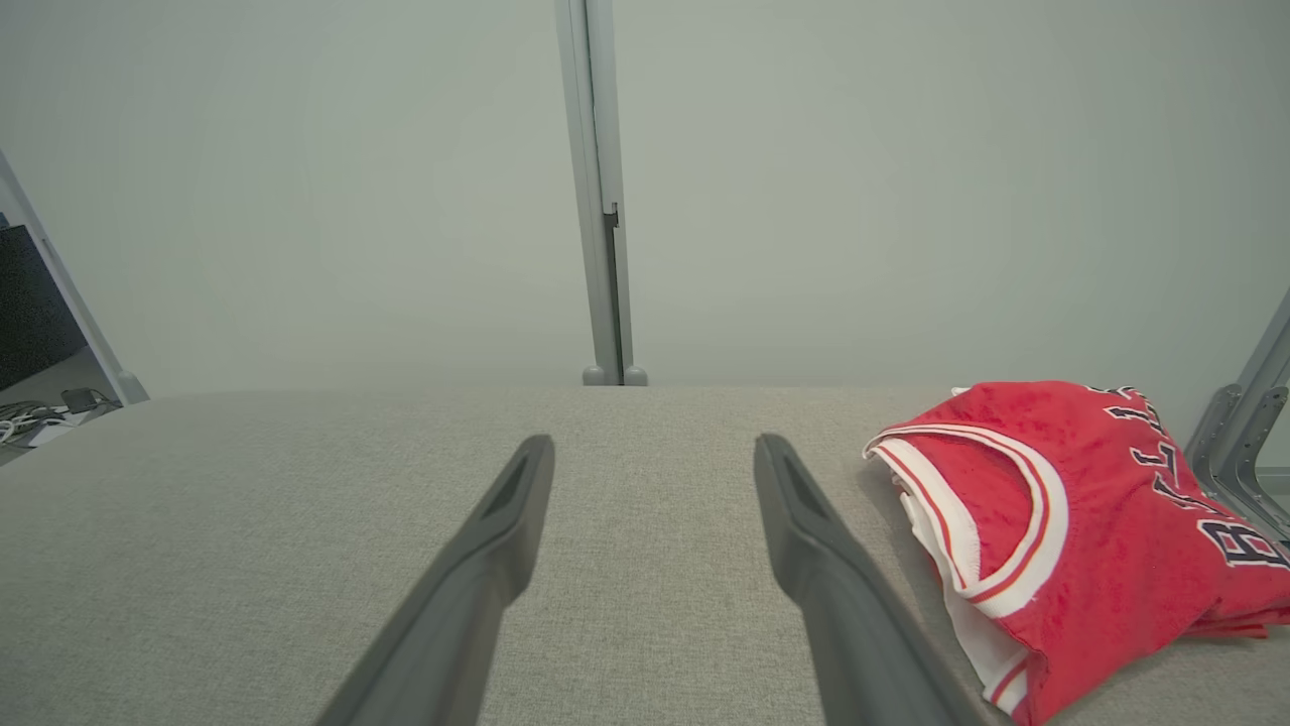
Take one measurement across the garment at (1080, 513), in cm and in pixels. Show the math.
True size ≈ 16.1 cm
Edges: (1017, 383), (1149, 654)
Size in the image = √((1149 − 1017)² + (654 − 383)²) = 301 px
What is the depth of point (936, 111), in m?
0.62
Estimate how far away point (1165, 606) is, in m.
0.24
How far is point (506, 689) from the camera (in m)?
0.24
